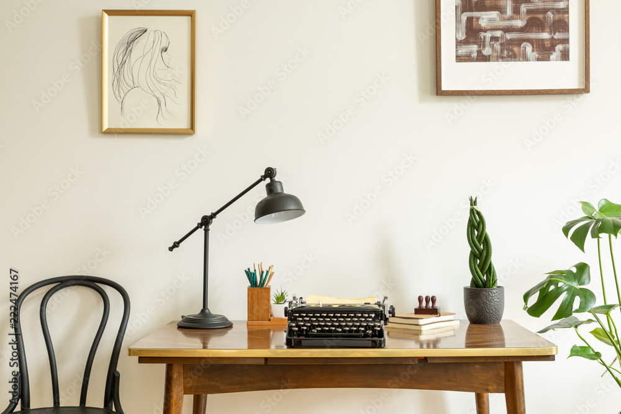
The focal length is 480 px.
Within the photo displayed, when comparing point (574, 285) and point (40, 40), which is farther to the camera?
point (40, 40)

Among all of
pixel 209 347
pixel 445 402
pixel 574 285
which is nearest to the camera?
pixel 209 347

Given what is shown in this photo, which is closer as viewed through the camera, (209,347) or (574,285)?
(209,347)

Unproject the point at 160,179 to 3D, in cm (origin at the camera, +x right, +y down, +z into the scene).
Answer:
(-64, -12, 207)

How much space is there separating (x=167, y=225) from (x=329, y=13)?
1.15 metres

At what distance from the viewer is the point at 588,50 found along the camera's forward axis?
2.02m

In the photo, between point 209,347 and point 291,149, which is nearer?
point 209,347

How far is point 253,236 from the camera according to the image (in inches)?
81.2

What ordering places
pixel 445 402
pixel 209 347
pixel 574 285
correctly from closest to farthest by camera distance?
pixel 209 347 < pixel 574 285 < pixel 445 402

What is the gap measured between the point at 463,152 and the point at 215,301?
4.04 ft

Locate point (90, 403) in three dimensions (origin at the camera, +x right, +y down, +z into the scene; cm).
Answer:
(-93, 83, 204)

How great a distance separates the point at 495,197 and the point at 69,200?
182 centimetres

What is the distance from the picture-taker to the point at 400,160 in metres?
2.07

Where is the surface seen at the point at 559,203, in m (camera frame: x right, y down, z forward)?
(1.06, -0.02, 2.04)

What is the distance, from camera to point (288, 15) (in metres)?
2.08

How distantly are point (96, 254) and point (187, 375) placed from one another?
86 centimetres

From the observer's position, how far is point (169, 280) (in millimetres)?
2053

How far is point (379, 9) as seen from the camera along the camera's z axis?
6.83ft

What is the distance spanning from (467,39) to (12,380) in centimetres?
240

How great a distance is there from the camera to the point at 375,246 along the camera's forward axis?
2064 millimetres

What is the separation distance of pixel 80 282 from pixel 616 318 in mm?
2244

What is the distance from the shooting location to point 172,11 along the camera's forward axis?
206cm

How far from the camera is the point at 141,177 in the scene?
81.4 inches
